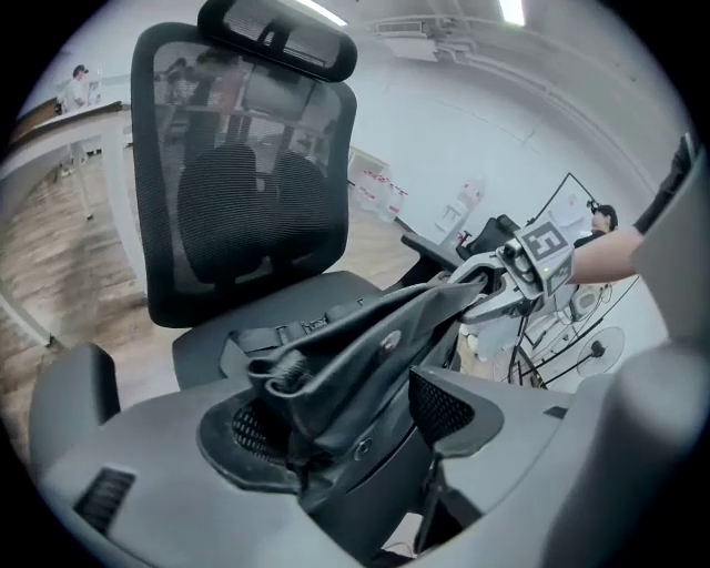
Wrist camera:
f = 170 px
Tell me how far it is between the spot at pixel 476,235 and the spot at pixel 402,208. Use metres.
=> approx. 1.29 m
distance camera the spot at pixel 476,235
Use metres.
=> approx. 2.05 m
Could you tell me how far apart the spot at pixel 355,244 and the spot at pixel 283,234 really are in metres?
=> approx. 1.33 m
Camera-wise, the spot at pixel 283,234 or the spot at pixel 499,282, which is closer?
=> the spot at pixel 499,282
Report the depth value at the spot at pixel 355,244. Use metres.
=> approx. 1.62 m
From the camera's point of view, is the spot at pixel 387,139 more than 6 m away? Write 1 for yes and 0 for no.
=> 0
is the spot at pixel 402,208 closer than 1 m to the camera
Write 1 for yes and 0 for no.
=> 0
